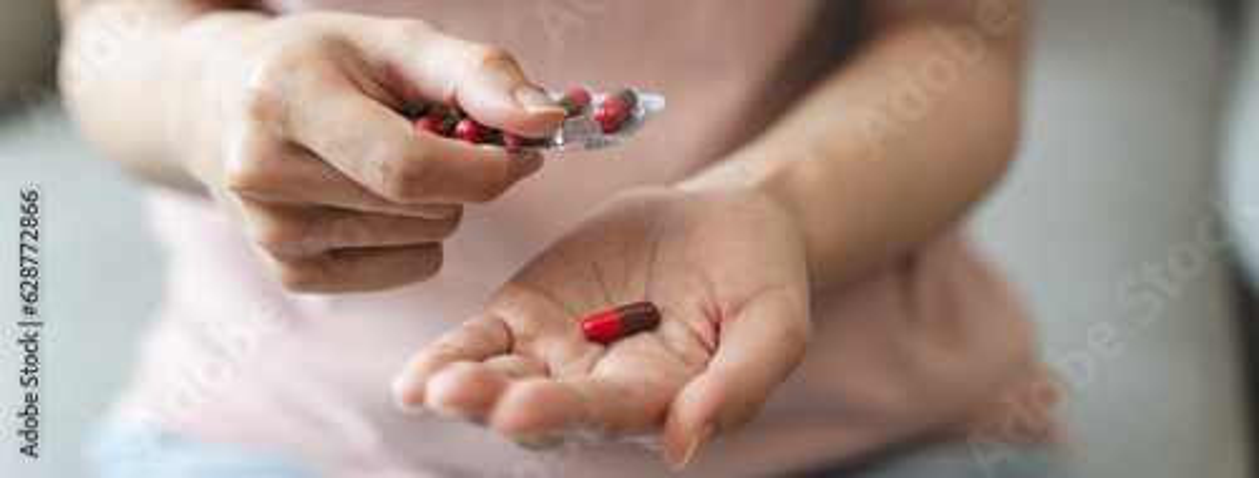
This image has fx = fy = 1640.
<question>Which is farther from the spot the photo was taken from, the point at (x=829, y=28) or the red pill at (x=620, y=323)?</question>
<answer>The point at (x=829, y=28).</answer>
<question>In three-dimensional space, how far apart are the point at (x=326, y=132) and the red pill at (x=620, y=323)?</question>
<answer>0.094 m.</answer>
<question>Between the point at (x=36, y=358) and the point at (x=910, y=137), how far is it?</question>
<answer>0.297 m.</answer>
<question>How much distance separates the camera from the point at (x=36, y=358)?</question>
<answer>0.538 m.</answer>
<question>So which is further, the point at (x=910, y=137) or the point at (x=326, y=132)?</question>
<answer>The point at (x=910, y=137).</answer>
